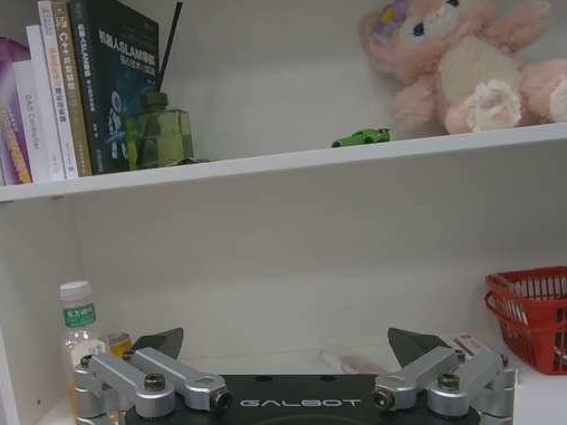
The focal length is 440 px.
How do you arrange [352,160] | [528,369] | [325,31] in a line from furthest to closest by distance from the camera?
1. [325,31]
2. [528,369]
3. [352,160]

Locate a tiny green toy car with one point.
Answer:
(361, 138)

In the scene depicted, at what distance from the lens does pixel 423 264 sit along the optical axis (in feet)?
2.551

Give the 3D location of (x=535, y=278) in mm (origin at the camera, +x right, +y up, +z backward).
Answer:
(430, -114, -763)

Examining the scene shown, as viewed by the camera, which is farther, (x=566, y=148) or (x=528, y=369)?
(x=566, y=148)

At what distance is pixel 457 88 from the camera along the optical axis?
65.0 centimetres

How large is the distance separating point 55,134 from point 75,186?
10.3 centimetres

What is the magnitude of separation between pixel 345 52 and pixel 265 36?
0.455 ft

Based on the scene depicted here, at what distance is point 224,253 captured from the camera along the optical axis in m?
0.789

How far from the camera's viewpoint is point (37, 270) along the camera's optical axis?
0.662 meters

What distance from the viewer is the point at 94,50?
592 mm

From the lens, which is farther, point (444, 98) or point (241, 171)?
point (444, 98)

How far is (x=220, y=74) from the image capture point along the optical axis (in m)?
0.766

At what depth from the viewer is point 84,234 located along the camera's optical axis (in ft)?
2.614

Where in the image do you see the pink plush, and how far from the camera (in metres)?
(474, 56), 0.642 metres

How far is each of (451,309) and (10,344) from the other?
27.73 inches

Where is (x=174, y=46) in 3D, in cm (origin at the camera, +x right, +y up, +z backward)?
(-18.9, 28.7, -76.4)

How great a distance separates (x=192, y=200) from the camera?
783mm

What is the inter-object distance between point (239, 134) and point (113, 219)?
27.8 cm
